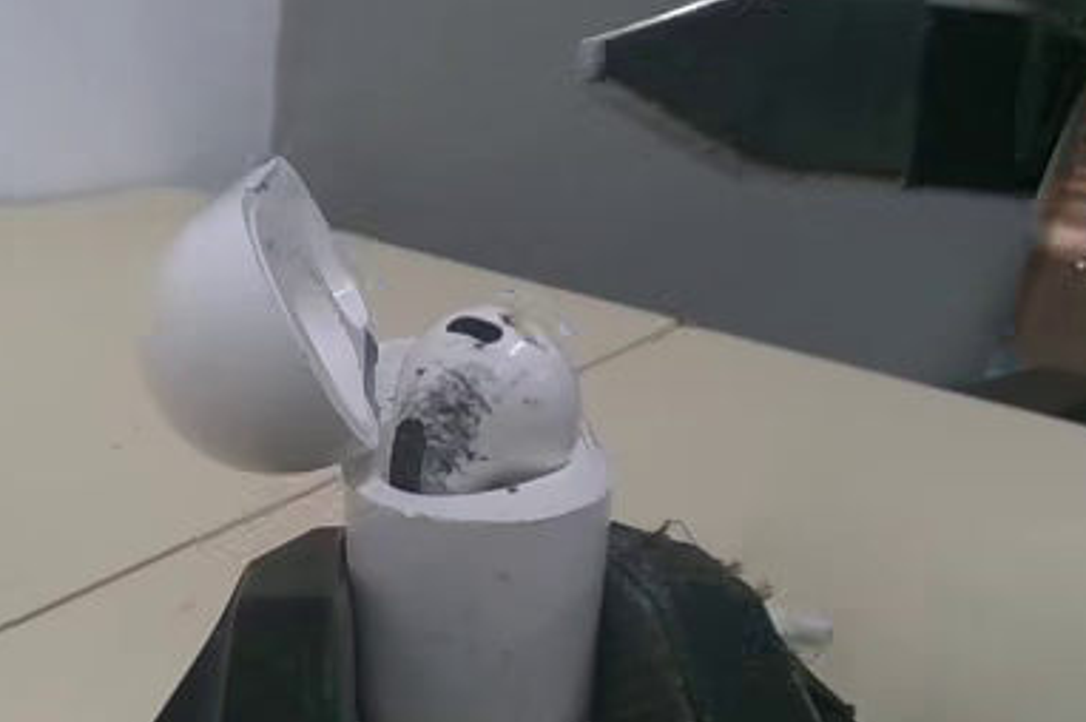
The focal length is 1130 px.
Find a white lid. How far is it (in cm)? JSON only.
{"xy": [260, 356], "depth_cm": 7.5}
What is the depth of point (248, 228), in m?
0.08
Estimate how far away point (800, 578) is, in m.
0.34
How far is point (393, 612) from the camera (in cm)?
8.0
